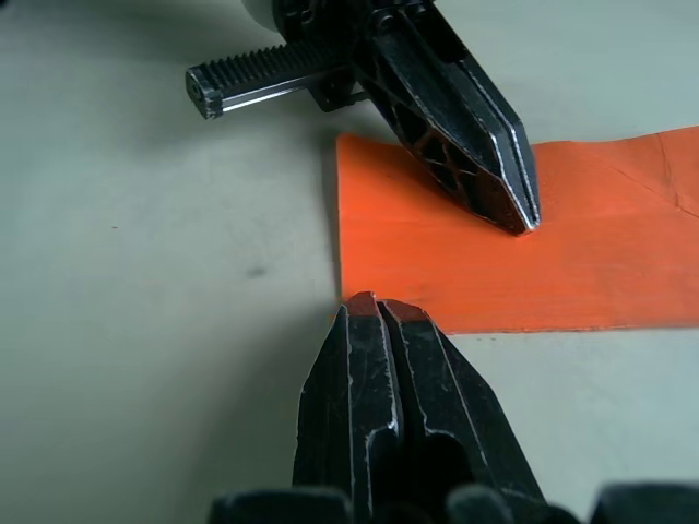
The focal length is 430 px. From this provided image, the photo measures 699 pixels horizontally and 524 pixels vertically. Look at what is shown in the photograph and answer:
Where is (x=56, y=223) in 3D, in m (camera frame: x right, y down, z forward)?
(-0.083, -0.010, 0.119)

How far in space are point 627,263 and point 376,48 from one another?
0.09 meters

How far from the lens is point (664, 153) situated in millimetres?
142

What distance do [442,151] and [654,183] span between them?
2.85 inches

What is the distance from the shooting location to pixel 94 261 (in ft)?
0.37

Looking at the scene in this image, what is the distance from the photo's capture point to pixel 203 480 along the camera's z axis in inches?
3.27

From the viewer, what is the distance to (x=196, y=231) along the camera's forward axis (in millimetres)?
121

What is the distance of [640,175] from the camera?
0.448 feet

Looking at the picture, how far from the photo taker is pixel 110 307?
10.6 centimetres

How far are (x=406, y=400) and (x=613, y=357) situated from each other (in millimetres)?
70

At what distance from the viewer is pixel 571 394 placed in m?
0.10

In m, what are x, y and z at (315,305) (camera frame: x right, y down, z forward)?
(-0.009, 0.012, 0.111)

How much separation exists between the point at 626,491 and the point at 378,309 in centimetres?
4.9

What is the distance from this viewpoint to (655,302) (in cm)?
11.1

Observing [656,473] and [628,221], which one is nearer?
[656,473]

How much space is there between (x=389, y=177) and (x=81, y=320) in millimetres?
93

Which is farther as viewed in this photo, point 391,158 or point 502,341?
point 391,158

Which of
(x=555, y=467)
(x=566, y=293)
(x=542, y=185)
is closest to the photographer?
(x=555, y=467)

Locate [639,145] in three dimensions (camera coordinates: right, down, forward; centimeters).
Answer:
(9.9, -3.9, 14.5)

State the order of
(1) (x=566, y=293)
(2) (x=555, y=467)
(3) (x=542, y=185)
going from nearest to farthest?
1. (2) (x=555, y=467)
2. (1) (x=566, y=293)
3. (3) (x=542, y=185)

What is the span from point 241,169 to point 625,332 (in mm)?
118

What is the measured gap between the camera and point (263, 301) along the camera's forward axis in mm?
110

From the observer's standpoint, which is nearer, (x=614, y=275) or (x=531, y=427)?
(x=531, y=427)
